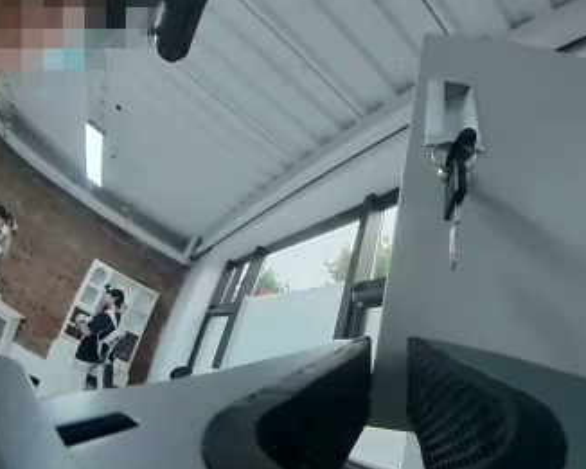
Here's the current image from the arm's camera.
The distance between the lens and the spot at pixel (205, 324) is 3.45 metres.
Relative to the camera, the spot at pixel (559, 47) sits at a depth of 0.61 metres.
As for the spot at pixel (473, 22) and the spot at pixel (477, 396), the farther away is the spot at pixel (473, 22).
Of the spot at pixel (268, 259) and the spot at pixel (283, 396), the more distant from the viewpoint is the spot at pixel (268, 259).
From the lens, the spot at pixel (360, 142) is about 1.56 metres away.
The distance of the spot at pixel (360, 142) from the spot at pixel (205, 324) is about 2.92 metres.
